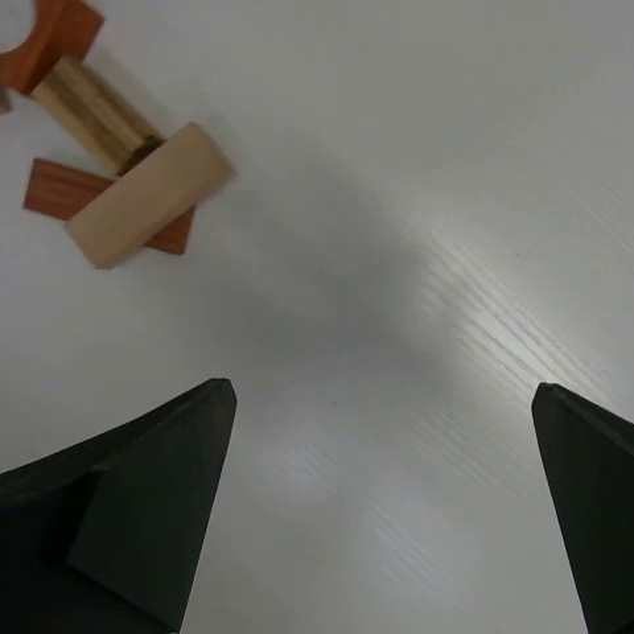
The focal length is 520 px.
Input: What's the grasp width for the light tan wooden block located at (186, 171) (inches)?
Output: ~1.2 in
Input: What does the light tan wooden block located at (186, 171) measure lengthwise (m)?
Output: ~0.090 m
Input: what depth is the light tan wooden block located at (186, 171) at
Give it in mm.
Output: ~266 mm
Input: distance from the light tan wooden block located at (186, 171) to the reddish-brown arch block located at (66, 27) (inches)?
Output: ~3.9 in
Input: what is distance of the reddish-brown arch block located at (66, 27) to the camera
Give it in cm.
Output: ~26.7 cm
